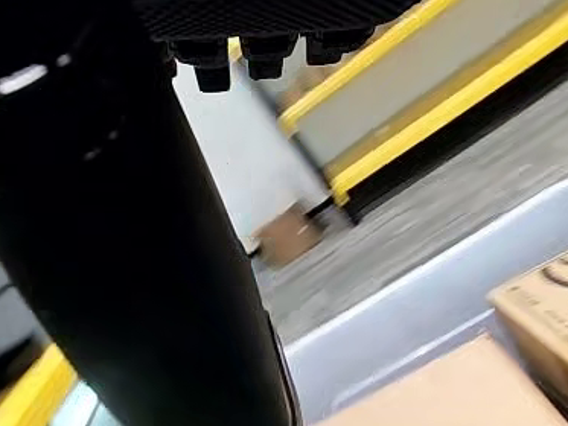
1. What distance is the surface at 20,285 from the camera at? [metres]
Approx. 0.057 m
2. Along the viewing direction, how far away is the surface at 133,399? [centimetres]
Approx. 6.8 cm
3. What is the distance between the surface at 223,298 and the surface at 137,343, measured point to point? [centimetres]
Approx. 1.3 cm
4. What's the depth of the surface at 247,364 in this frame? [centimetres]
Approx. 6.8 cm
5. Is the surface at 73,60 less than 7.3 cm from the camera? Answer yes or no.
Yes
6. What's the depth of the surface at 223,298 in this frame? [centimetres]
Approx. 6.2 cm
